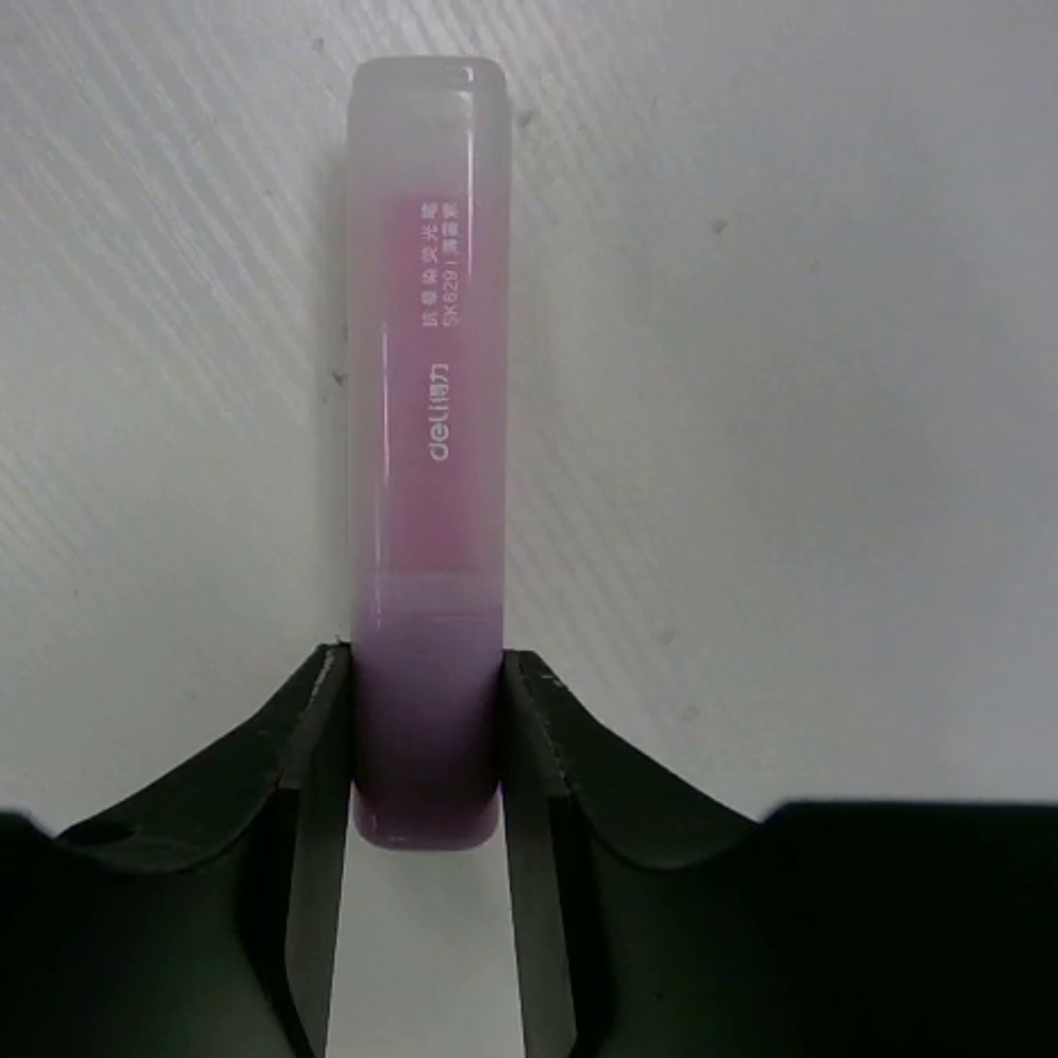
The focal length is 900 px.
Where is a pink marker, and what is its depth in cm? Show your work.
Location: (428, 126)
Opposite edges: (430, 58), (430, 847)
Span in the image = 847 - 58 = 789 px
True span ≈ 11.5 cm
Depth = focal length * true span / span in the image = 900 * 11.5 / 789 = 13.1 cm
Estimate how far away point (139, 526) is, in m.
0.157
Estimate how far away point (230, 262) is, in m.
0.149
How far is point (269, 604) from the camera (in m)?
0.162
